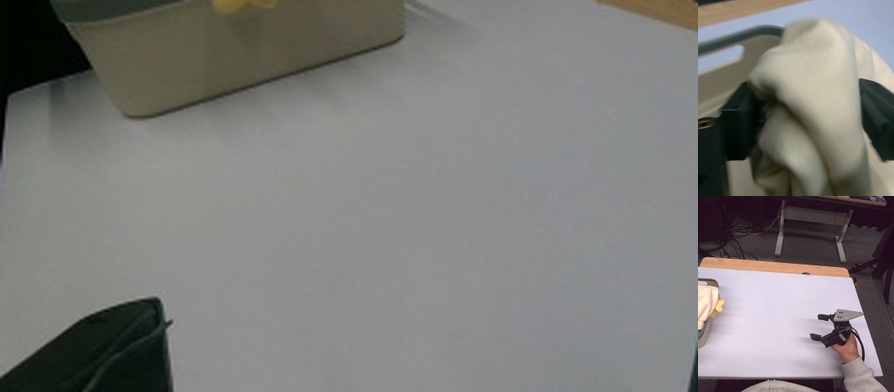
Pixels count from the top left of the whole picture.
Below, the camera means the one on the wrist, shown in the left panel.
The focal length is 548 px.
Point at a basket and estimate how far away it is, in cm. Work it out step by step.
Location: (229, 49)
Edge pixels: (84, 49), (375, 49)
Span in pixels = 375 - 84 = 291 px
Real span ~ 21.6 cm
Distance = focal length * real span / span in pixels = 548 * 21.6 / 291 = 40.7 cm
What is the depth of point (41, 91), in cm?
48.0
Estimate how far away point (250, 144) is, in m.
0.362
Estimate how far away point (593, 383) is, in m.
0.199
